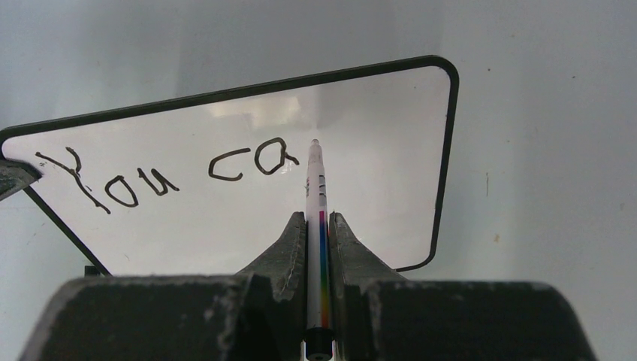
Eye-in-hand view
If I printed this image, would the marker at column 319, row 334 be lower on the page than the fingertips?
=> yes
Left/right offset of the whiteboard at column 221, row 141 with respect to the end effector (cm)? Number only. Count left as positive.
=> +6.4
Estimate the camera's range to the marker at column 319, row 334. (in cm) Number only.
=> 8.5
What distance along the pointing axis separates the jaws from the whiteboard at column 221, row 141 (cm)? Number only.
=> 7.0
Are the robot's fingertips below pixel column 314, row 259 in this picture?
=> no
